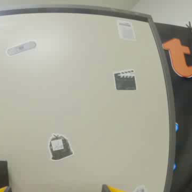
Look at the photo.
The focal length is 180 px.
Prompt: Depth to the shut shoe cabinet door seen at x=76, y=133, please. Report lengths in centimetres. Leave out the unit.
Response: 28.2

Prompt: How far does pixel x=102, y=20 lie from the point of view of this shot (centimetres)? Leave out the unit.
Response: 35.8

Prompt: Which of pixel x=153, y=93 and pixel x=54, y=146 is the camera farther from?
Response: pixel x=153, y=93

Prompt: Which is further off, pixel x=15, y=63 or pixel x=143, y=69?
Response: pixel x=143, y=69

Prompt: Is pixel x=19, y=24 more than 70 centimetres from where the picture was taken?
Response: No

Prompt: How far does the camera sit from pixel x=159, y=140 (centimetres)? Leave out the unit.
Response: 31.3

